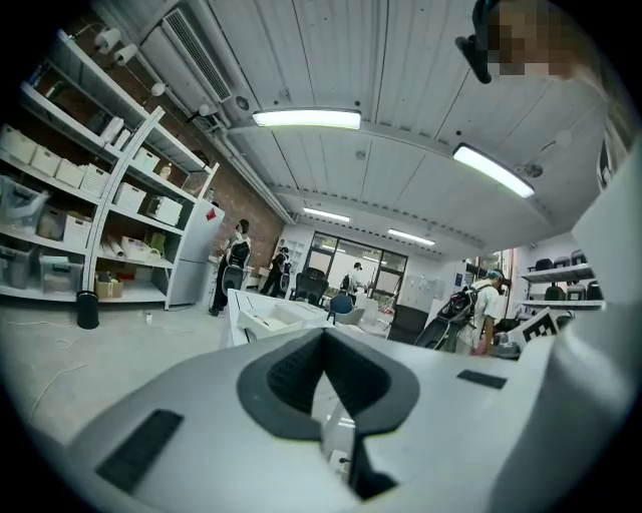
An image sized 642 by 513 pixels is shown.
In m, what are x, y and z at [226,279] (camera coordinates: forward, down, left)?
(2.021, 0.348, 1.424)

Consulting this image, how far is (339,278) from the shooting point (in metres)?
4.478

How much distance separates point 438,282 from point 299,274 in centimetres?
451.3

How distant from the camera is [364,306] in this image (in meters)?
2.523

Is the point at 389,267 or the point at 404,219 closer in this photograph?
the point at 404,219

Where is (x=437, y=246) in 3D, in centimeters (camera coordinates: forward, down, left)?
(399.2, -26.8, -354.7)

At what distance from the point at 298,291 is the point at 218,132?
2780 millimetres

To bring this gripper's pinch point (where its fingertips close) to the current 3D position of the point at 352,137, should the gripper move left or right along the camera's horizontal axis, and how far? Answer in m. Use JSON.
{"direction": "right", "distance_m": 0.399}

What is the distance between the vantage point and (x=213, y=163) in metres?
2.021

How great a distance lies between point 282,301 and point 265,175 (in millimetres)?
3288

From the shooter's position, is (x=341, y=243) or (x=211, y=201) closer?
(x=211, y=201)

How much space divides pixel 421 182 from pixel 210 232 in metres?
3.293

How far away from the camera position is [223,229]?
2.732 meters

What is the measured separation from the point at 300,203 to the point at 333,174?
1.800 m

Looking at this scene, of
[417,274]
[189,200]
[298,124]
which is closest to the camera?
[298,124]

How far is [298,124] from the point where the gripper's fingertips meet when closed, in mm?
1940

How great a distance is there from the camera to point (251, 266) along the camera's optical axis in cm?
398.7

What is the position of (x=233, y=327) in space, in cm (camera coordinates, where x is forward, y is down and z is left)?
(48.2, 26.4, 32.7)

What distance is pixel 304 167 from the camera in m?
2.654

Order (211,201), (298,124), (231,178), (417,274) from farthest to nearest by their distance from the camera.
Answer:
1. (417,274)
2. (231,178)
3. (211,201)
4. (298,124)

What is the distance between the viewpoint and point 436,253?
14.126 feet

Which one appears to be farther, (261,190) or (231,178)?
(261,190)

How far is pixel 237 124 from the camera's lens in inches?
66.50

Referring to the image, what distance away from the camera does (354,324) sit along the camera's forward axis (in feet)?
6.363

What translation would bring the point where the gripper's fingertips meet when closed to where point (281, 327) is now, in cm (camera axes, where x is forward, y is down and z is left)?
(49.1, 25.3, 18.2)

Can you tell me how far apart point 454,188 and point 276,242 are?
15.910 ft

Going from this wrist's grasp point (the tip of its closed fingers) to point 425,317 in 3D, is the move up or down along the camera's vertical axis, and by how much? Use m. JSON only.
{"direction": "down", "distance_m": 0.816}
